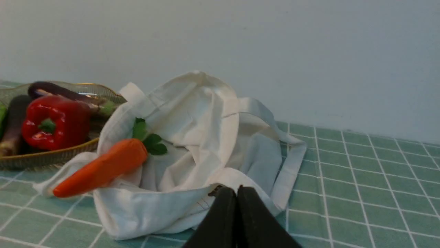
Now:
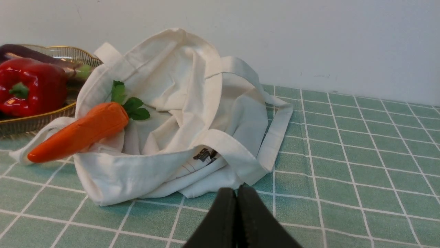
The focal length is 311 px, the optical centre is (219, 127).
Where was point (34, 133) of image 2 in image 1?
[57, 166]
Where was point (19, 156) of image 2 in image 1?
[42, 188]
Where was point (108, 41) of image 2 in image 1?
[133, 80]
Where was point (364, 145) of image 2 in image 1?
[378, 185]
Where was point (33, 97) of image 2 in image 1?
[59, 132]
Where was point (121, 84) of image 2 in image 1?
[142, 121]
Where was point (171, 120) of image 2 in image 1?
[187, 155]
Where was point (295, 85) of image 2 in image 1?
[308, 123]
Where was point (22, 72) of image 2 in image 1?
[52, 109]
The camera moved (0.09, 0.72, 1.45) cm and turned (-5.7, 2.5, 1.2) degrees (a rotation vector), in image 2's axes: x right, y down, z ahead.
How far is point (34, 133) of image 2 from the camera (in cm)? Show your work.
Match in image 1: (57, 166)
Lens distortion: small
With the camera's turn undone = (57, 166) rotated by (5.7, -2.5, -1.2) degrees = (41, 139)
Shift in x = 41 - 34 = 7 px, too small to triangulate
Depth by eye ≈ 37.9 cm
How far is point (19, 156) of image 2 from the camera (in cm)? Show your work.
Match in image 1: (42, 188)
Lens distortion: small
With the camera's turn undone = (42, 188) rotated by (5.7, -2.5, -1.2) degrees = (27, 161)
Shift in x = 27 - 19 = 8 px, too small to triangulate
Depth by eye ≈ 32.4 cm
